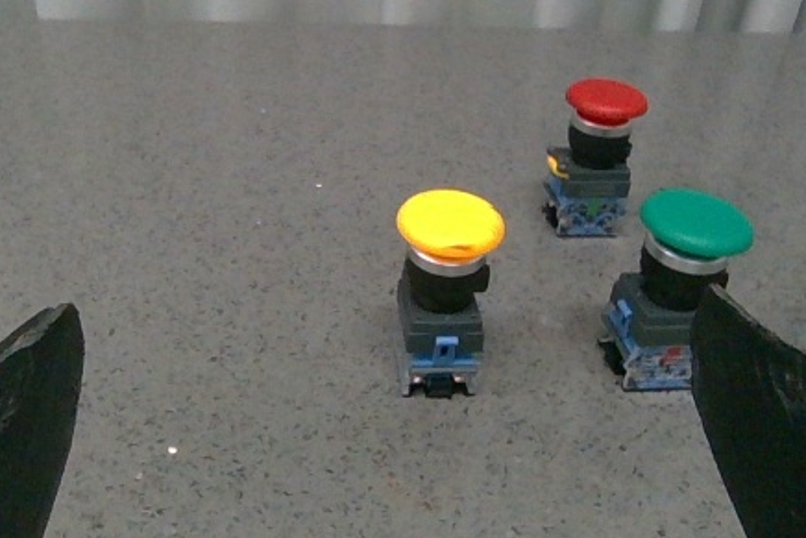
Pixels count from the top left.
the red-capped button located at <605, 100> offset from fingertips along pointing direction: 25cm
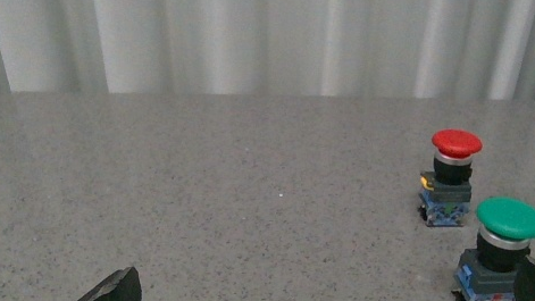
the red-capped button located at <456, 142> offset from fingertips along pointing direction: 25cm
